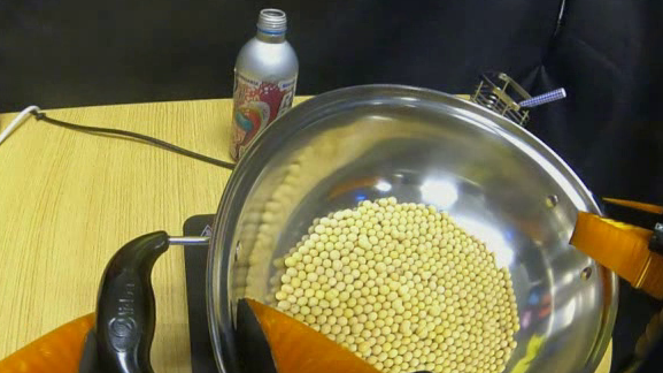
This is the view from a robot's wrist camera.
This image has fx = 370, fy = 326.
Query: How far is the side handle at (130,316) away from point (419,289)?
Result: 0.169 m.
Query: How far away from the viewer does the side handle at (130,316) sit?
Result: 0.101 m.
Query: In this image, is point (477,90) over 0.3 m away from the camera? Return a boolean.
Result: True
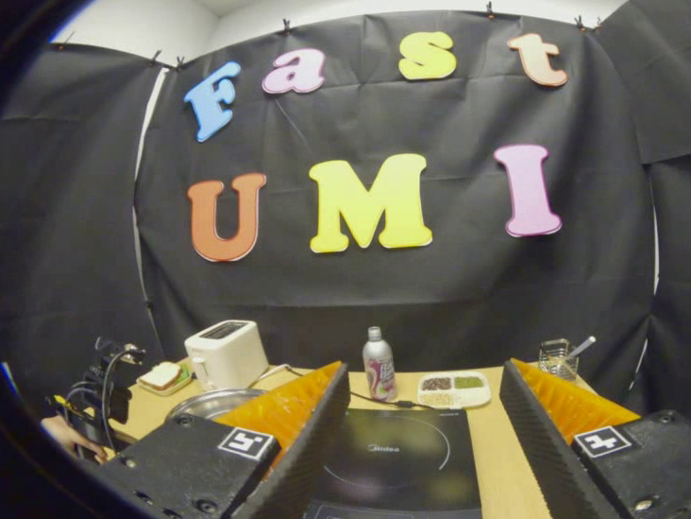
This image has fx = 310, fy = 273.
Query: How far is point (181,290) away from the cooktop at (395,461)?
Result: 0.986 m.
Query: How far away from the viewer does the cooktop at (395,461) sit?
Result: 0.356 m.
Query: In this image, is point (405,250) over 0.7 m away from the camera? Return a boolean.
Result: True
